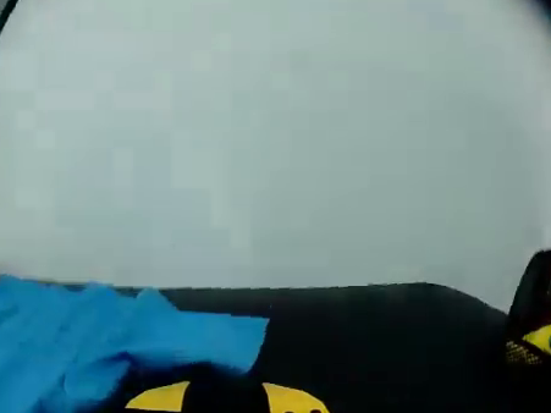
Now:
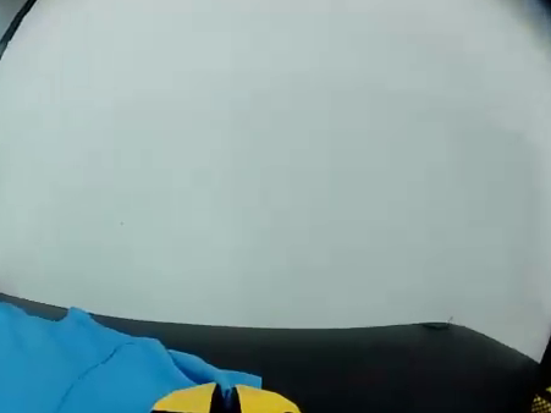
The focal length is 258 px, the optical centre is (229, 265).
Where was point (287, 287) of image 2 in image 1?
[286, 251]
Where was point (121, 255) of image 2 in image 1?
[133, 229]
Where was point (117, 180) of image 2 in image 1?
[126, 160]
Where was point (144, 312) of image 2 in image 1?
[156, 280]
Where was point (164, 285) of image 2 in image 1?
[174, 254]
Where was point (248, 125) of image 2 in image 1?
[246, 106]
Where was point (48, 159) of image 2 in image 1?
[55, 145]
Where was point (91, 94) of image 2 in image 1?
[93, 81]
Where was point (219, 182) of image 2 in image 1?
[221, 159]
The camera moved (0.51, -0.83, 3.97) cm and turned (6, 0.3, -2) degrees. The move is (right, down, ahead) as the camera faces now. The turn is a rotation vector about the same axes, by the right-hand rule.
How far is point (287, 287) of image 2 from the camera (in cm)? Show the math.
In image 1: (286, 251)
Lens distortion: small
Corrected for the turn = (286, 251) rotated by (-6, -0.3, 2) degrees = (285, 280)
Shift in y = 280 - 287 = -7 px, too small to triangulate
Depth by eye ~ 34.9 cm
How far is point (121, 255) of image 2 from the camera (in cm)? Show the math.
In image 1: (133, 229)
Lens distortion: too large to triangulate
Depth by eye ~ 39.5 cm
